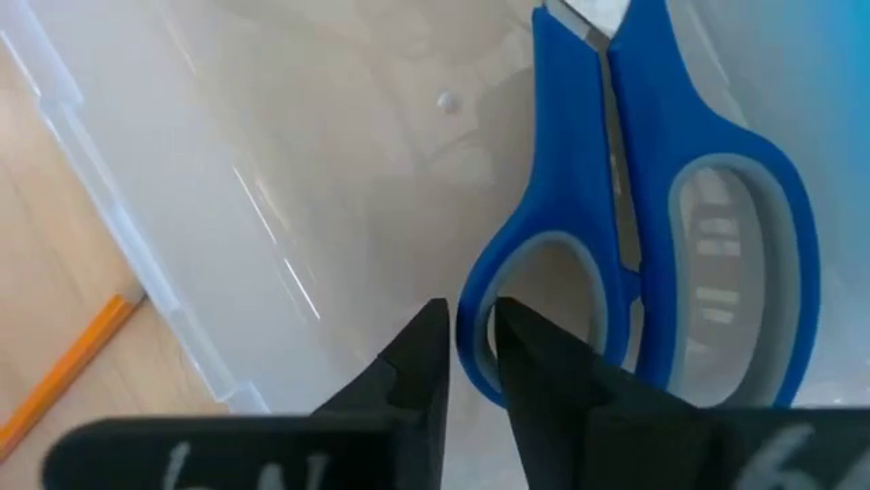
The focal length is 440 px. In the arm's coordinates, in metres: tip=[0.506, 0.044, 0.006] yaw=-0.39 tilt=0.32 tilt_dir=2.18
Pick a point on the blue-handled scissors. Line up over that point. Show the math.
Blue-handled scissors: pixel (645, 230)
Where the gripper would land: (476, 317)
Offset right in the picture ~ 0.035 m
Offset up in the picture ~ 0.025 m
Picture right, in the arm's axes = (cos(yaw), sin(yaw)) = (cos(-0.39), sin(-0.39)) = (0.925, -0.380)
Picture up, in the arm's axes = (-sin(yaw), cos(yaw)) = (0.380, 0.925)
Move = offset right * picture right + offset up * picture up = 0.035 * (0.925, -0.380) + 0.025 * (0.380, 0.925) = (0.042, 0.010) m
Target = tip + move = (0.506, 0.044) + (0.042, 0.010) = (0.548, 0.054) m
Distance to move = sqrt(0.042**2 + 0.010**2) = 0.043 m
Lined up already (within 0.02 m)? 0.043 >= 0.02, so no
